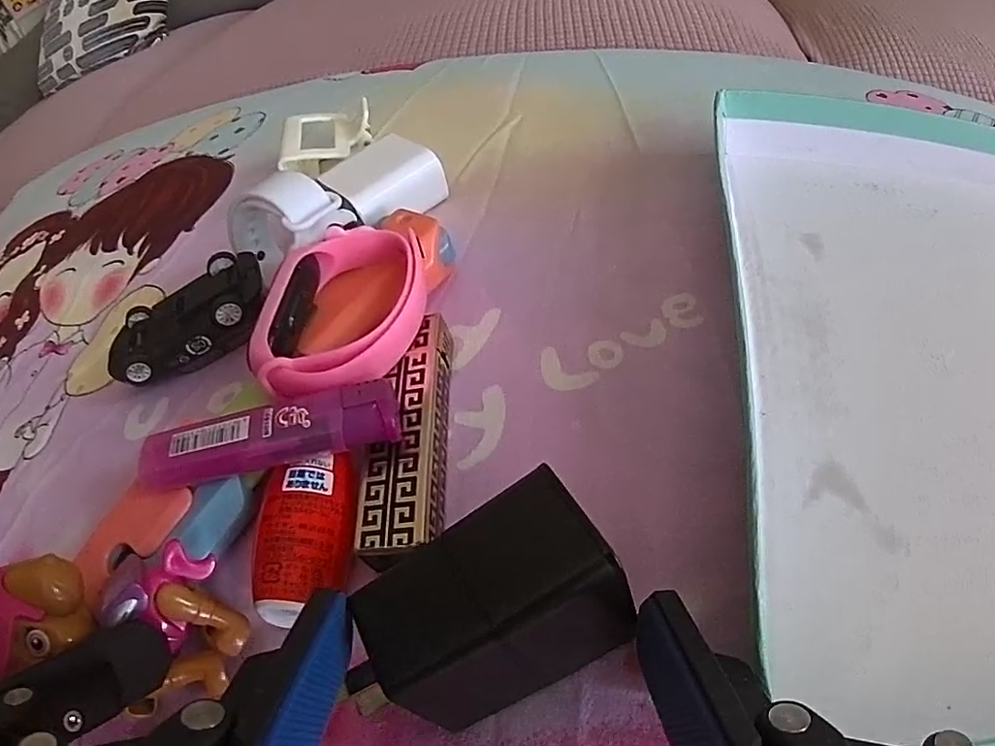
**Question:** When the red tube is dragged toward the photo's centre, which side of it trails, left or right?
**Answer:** left

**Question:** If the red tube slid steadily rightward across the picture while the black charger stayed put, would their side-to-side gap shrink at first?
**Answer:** yes

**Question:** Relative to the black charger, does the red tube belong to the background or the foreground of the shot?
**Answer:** the background

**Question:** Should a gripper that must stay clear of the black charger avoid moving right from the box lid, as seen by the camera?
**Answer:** no

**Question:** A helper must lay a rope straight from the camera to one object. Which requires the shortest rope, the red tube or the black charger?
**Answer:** the black charger

